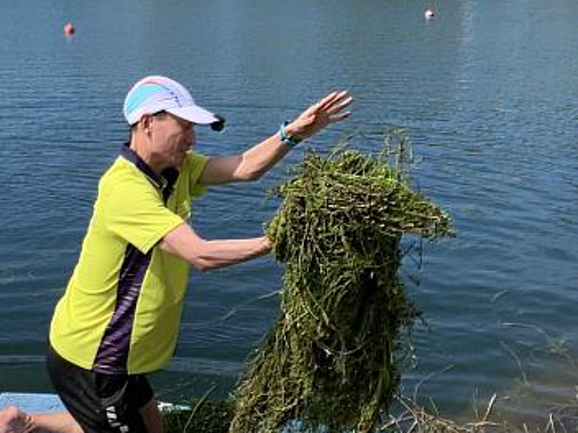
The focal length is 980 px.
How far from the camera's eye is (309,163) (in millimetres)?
5192

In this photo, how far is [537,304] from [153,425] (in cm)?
567

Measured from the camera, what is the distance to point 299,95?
22112 millimetres

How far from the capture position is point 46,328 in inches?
379

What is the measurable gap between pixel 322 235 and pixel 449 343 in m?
5.00

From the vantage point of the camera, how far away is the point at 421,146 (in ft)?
57.1

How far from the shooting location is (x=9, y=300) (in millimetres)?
10387

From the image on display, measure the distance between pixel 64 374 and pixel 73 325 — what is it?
33 cm

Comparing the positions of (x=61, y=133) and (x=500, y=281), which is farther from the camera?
(x=61, y=133)

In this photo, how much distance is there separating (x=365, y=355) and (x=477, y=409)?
10.4 feet

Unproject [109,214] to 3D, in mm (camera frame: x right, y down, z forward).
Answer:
(-971, -10, 5315)

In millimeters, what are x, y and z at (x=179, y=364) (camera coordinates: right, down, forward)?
(-1016, 1381, 9040)

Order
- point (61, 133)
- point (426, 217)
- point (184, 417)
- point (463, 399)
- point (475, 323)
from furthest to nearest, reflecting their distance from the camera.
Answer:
point (61, 133) → point (475, 323) → point (463, 399) → point (184, 417) → point (426, 217)

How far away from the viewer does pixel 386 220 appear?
16.3 feet

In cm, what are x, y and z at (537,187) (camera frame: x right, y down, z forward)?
(367, -40, 1481)

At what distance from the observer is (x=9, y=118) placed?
1993 cm

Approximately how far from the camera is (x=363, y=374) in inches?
215

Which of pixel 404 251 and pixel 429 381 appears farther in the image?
pixel 429 381

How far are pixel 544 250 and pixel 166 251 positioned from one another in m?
7.84

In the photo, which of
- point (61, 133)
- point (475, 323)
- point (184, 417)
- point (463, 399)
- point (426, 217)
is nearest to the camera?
point (426, 217)

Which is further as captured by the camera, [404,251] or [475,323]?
[475,323]

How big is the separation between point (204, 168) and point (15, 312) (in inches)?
192

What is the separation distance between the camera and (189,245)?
502cm
